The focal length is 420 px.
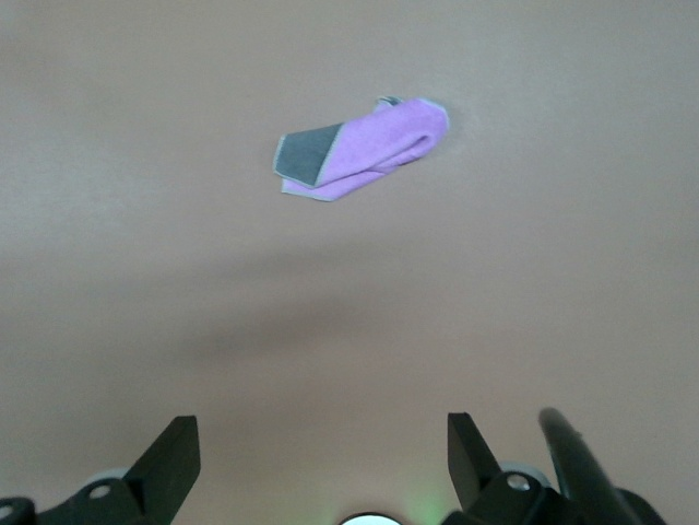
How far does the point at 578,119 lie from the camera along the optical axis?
560mm

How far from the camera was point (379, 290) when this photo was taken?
0.619 metres

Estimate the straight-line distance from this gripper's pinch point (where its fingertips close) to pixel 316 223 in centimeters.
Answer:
45.7

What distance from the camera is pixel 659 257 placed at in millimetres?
592

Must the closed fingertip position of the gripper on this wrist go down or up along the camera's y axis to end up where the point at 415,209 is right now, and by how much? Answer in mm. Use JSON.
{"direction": "up", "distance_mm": 137}

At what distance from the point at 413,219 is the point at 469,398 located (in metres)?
0.291

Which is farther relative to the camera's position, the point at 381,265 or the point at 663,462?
the point at 663,462

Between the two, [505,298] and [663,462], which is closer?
[505,298]

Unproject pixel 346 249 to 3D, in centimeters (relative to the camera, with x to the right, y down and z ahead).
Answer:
(-0.8, -2.1, 61.0)

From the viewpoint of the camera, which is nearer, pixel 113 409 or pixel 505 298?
pixel 505 298

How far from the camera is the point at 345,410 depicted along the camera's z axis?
0.661m

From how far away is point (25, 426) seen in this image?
2.240ft

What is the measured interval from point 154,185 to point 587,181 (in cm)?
60.4

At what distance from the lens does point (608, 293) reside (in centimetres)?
60.6

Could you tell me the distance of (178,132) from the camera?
582mm

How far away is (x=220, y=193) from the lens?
598 millimetres

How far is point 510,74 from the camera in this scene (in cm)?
55.3

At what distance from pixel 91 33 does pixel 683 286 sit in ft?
2.923

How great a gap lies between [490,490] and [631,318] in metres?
0.633

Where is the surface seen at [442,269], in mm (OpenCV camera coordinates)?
(130, 8, 610)

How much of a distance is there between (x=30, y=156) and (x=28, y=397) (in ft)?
1.244

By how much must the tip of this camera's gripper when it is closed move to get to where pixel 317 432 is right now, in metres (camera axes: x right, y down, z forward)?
(-0.045, 0.208, 0.506)

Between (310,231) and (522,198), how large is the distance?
0.300 meters

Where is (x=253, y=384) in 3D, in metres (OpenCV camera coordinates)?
(-0.153, 0.187, 0.657)

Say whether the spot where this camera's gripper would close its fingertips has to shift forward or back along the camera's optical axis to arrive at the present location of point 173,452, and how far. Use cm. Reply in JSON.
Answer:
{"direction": "back", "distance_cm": 3.7}
